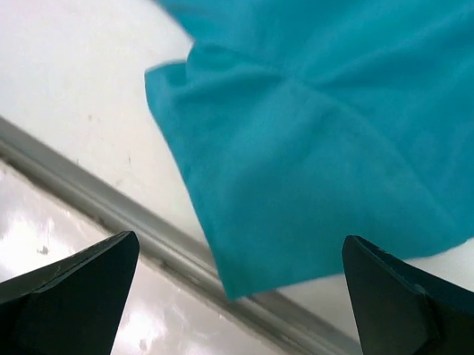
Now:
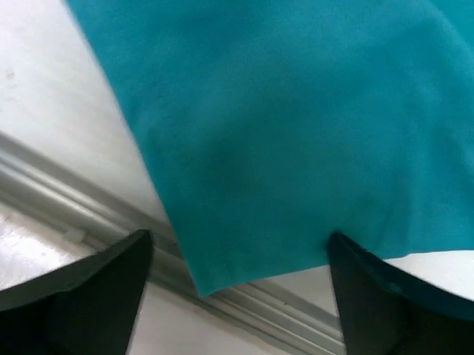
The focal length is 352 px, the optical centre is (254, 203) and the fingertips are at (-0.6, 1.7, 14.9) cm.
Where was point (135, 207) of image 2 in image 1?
[192, 238]
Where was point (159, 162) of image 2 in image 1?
[201, 204]
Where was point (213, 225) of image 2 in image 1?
[236, 246]
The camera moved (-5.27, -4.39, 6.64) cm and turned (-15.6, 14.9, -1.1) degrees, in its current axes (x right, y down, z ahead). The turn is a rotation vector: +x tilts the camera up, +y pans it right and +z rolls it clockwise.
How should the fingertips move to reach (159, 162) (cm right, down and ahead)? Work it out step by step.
In image 1: (201, 204)
Lens distortion: small
With the camera's turn undone = (201, 204) rotated by (15.6, -14.9, 1.1) degrees = (97, 99)
Disparity in y = 99 − 162 = -63 px
Pixels from centre = 99 − 203 = -104 px
Depth = (focal length × move down − pixels from centre × move ahead) ÷ disparity = (352 × (-4.39) − (-104) × 6.64) ÷ (-63) = (-1545.28 − (-690.56)) ÷ (-63) = -854.72 ÷ (-63) = 13.6 cm
Right of the camera = (x − centre x) × depth ÷ focal length = (159 − 254) × 13.6 ÷ 352 = -3.7 cm
Down from the camera = (y − centre y) × depth ÷ focal length = (162 − 203) × 13.6 ÷ 352 = -1.6 cm
From the fingertips = (right, down, depth) − fingertips = (-3.7, -1.6, 13.6) − (-0.6, 1.7, 14.9) = (-3.1, -3.3, -1.3) cm
Would the fingertips close on that exact spot? no
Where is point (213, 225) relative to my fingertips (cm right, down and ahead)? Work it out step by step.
In image 1: (236, 246)
Lens distortion: small
With the camera's turn undone = (236, 246) rotated by (15.6, -14.9, 1.1) degrees = (140, 147)
Disparity in y = 147 − 225 = -78 px
Pixels from centre = 147 − 203 = -56 px
Depth = (focal length × move down − pixels from centre × move ahead) ÷ disparity = (352 × (-4.39) − (-56) × 6.64) ÷ (-78) = (-1545.28 − (-371.84)) ÷ (-78) = -1173.44 ÷ (-78) = 15.0 cm
Right of the camera = (x − centre x) × depth ÷ focal length = (213 − 254) × 15.0 ÷ 352 = -1.7 cm
Down from the camera = (y − centre y) × depth ÷ focal length = (225 − 203) × 15.0 ÷ 352 = 0.9 cm
From the fingertips = (right, down, depth) − fingertips = (-1.7, 0.9, 15.0) − (-0.6, 1.7, 14.9) = (-1.1, -0.8, 0.1) cm
Would the fingertips close on that exact spot? maybe
